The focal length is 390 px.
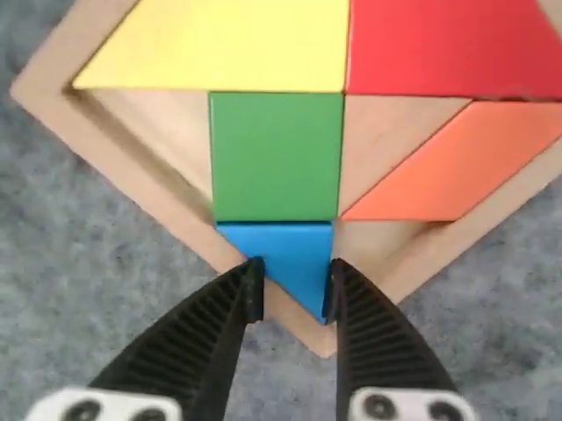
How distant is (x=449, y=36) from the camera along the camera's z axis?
0.098 meters

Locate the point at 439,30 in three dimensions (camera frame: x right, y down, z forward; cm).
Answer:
(3.7, -4.4, 9.8)

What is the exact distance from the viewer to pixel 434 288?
0.441 ft

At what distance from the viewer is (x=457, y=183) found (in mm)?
111

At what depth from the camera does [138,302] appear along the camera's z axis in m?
0.128

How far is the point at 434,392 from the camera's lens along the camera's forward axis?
0.075 m

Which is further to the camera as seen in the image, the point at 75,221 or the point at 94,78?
the point at 75,221

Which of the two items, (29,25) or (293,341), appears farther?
(293,341)

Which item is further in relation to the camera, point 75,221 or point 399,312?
point 75,221

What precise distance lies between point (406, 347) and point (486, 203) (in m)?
0.052

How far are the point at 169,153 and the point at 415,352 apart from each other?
0.081 metres

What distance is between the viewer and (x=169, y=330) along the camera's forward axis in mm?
92

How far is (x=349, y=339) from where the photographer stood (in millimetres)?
91

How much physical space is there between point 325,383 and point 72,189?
106 mm

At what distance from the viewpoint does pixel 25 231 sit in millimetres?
119

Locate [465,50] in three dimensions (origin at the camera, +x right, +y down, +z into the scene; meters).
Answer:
(0.044, -0.040, 0.100)

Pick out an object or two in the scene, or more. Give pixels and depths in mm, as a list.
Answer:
- light blue triangle (284, 251): 118 mm
- tray (52, 96): 98 mm
- green square (276, 153): 107 mm

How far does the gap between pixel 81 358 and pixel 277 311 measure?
0.227 feet
